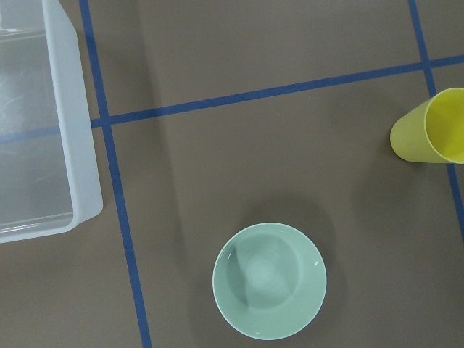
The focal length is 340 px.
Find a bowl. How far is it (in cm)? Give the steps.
Position in the image: (270, 278)
Endpoints: (212, 281), (325, 281)
Span in pixels = 325 - 212 = 113 px
Physical span ~ 11.8 cm
Distance from the camera = focal length * physical span / span in pixels = 340 * 11.8 / 113 = 35.5 cm
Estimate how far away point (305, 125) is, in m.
0.400
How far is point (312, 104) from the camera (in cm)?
40.2
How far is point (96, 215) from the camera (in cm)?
37.6
